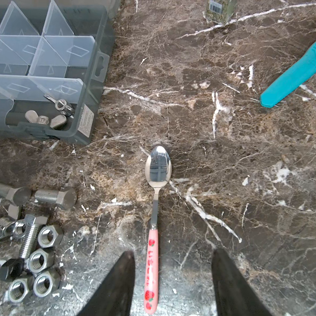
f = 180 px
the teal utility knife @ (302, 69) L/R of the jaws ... right
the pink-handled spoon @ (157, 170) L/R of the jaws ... left
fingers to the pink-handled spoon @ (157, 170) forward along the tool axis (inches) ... 5.1
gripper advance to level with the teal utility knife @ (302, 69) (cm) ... 21.6
